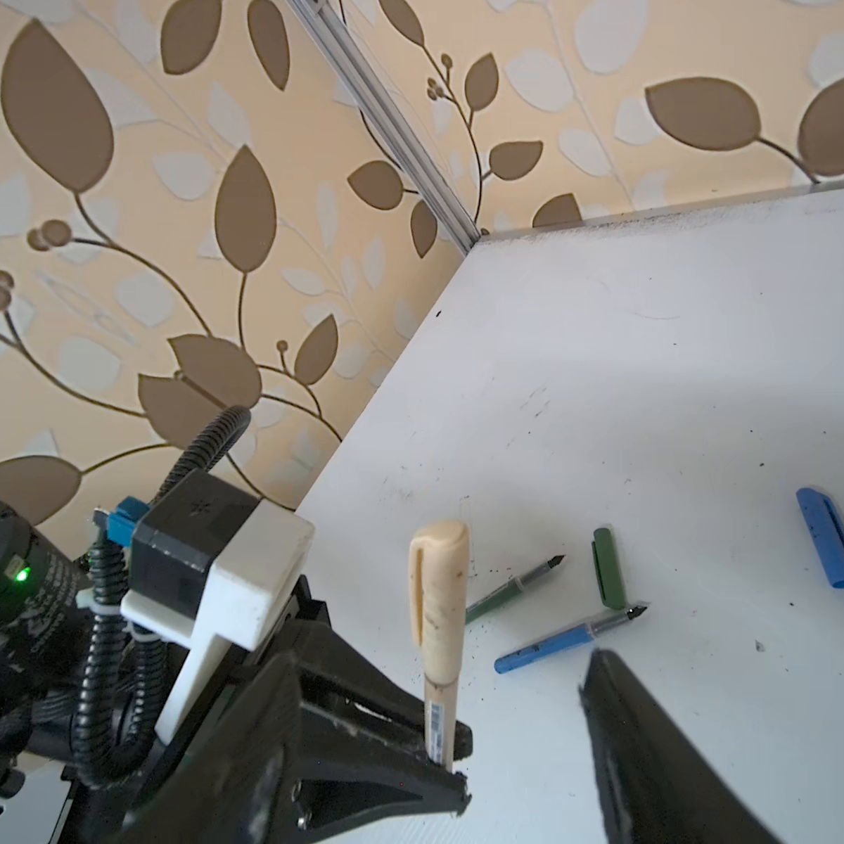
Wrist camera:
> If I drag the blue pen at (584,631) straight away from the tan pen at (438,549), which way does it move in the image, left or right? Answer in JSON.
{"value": "right"}
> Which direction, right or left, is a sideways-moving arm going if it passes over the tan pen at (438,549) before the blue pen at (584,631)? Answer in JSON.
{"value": "right"}
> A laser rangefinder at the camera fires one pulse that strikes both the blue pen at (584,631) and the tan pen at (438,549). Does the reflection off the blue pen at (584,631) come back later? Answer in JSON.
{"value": "yes"}
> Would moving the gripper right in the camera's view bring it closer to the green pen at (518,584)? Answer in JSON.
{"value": "yes"}
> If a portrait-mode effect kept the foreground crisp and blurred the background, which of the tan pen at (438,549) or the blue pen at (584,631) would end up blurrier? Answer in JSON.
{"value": "the blue pen"}
